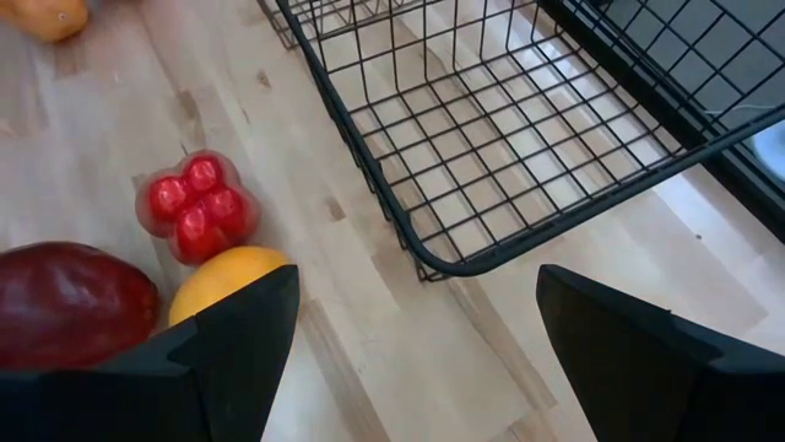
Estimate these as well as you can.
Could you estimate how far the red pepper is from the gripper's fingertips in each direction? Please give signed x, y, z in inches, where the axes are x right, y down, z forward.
-4.6, -1.0, 4.4
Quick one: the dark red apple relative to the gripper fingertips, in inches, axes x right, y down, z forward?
-7.1, 1.0, 3.9
